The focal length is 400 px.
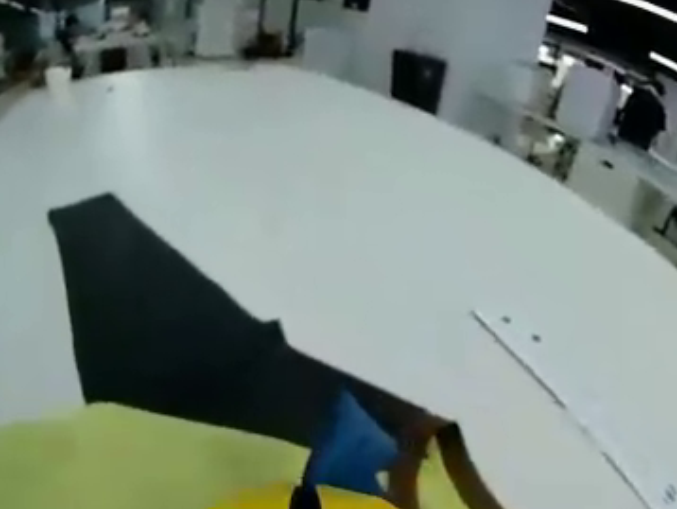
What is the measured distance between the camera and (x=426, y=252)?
1.426 ft

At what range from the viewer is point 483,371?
295 millimetres

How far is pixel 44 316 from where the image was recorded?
10.28 inches

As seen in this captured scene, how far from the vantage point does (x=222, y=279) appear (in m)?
0.34

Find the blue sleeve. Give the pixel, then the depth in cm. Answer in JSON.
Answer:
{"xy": [343, 447], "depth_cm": 14.1}

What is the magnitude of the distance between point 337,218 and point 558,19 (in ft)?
21.11

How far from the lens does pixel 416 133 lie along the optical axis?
2.942ft

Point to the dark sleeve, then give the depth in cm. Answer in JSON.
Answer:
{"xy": [165, 349], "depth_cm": 25.9}

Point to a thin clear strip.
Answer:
(579, 424)

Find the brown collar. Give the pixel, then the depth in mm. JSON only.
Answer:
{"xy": [435, 481], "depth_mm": 203}

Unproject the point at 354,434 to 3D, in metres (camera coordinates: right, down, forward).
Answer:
(0.007, 0.070, 0.146)

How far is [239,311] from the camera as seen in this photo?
12.02 inches

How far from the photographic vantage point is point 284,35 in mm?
5738

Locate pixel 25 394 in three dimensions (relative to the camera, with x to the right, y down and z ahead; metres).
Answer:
(-0.213, 0.088, 0.199)

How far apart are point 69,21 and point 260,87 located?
5.64 meters

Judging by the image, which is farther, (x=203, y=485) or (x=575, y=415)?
(x=575, y=415)

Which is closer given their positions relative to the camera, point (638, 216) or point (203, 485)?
point (203, 485)

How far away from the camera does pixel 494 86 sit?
92.88 inches

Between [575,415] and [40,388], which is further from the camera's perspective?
[575,415]

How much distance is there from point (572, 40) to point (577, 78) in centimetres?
419.4

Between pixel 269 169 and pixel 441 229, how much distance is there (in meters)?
0.26
